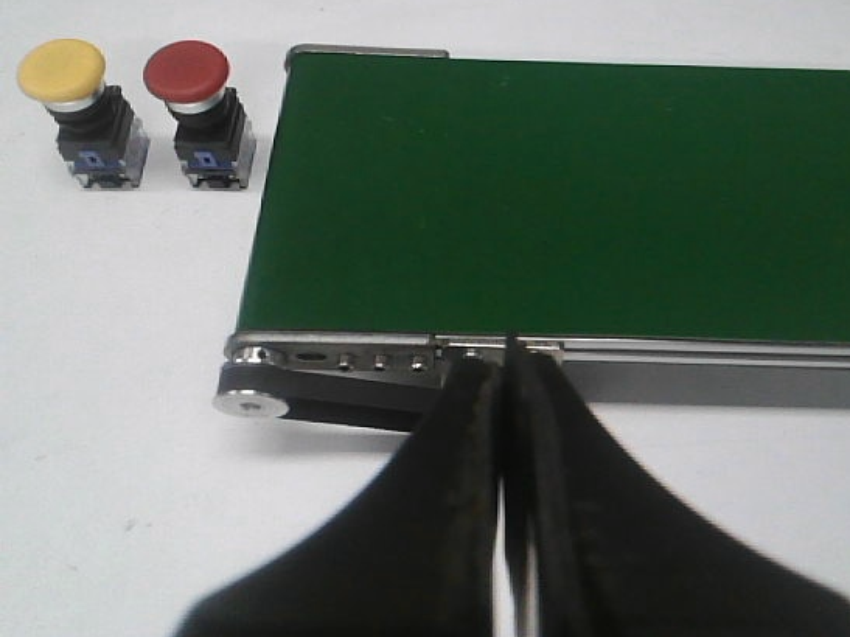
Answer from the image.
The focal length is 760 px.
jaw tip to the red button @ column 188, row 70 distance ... 0.305 m
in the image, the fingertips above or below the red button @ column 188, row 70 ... below
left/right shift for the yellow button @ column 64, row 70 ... 0.196 m to the left
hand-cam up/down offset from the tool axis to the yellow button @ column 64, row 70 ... 0.017 m up
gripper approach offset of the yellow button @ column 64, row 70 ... 0.266 m
